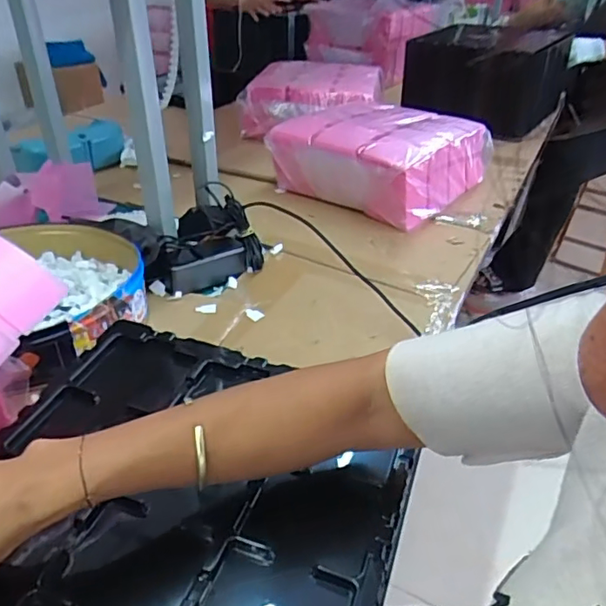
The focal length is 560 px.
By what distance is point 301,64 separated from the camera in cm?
147.2

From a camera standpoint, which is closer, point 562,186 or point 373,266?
point 373,266

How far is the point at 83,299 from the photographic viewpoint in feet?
2.437

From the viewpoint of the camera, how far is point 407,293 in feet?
2.712

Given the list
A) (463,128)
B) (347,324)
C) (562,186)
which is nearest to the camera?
(347,324)

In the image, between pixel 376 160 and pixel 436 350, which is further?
pixel 376 160

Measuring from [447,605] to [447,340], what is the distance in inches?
40.30

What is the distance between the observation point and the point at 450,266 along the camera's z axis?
34.87 inches

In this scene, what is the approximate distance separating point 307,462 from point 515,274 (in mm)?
1613

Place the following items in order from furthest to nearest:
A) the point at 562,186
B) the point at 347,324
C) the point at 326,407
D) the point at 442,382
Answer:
the point at 562,186, the point at 347,324, the point at 326,407, the point at 442,382

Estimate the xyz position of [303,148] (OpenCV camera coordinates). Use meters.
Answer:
(0.001, -0.278, 1.010)

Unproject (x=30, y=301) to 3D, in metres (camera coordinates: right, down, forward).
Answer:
(-0.228, -0.001, 0.471)

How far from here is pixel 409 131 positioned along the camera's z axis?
1018mm

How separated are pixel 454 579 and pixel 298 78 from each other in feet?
3.874

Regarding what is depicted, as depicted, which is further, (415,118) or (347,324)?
(415,118)

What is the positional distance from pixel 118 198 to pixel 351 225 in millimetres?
449

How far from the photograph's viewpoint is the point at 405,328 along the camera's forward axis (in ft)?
2.442

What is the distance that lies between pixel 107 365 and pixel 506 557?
103.7 centimetres

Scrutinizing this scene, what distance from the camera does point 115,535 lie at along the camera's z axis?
477 millimetres

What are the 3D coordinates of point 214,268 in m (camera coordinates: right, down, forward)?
(-0.130, -0.051, 0.828)

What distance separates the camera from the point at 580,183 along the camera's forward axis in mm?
1800

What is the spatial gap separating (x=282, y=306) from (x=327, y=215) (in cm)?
27.6

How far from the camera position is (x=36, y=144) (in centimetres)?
108.9
